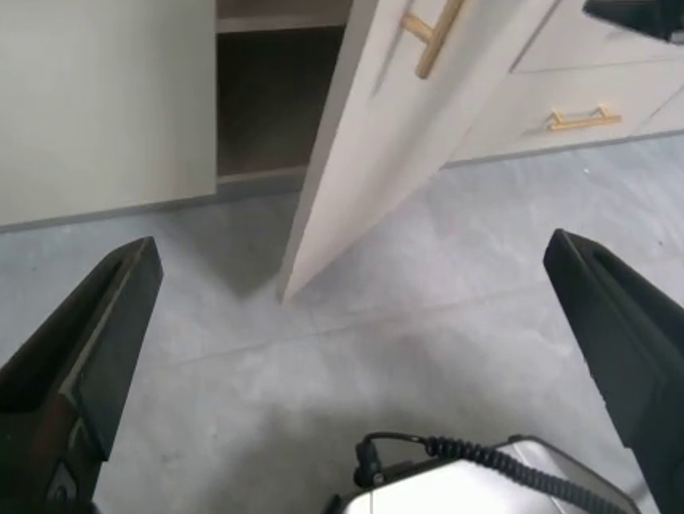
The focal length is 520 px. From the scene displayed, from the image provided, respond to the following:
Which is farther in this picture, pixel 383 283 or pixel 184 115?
pixel 383 283

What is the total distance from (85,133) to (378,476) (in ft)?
1.730

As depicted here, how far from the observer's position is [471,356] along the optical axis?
0.932 m

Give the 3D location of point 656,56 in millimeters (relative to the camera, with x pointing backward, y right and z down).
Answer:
(-845, 496, -316)

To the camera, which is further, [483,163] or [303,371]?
[483,163]

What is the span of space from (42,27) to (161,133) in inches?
7.78

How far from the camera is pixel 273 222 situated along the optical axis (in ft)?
3.142

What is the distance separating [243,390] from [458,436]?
1.202 ft

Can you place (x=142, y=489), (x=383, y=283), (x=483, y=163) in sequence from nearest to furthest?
1. (x=142, y=489)
2. (x=383, y=283)
3. (x=483, y=163)

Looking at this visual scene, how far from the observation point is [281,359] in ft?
2.799

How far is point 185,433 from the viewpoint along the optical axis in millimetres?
769

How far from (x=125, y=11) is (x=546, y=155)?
95.8 centimetres

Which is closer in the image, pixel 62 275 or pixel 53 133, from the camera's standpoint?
pixel 53 133

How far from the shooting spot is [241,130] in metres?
0.845

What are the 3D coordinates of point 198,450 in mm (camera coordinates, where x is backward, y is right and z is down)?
(-763, -219, 294)

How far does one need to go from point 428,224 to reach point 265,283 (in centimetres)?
34.8

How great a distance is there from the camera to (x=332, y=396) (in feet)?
2.775

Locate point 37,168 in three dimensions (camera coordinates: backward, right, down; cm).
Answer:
(-63.8, -38.8, -11.3)

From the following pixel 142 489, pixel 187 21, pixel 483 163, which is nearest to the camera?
pixel 187 21

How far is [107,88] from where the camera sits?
1.830ft

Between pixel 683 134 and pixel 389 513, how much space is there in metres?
1.244

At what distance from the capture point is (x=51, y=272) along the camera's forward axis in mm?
822

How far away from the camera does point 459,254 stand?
102.0 centimetres
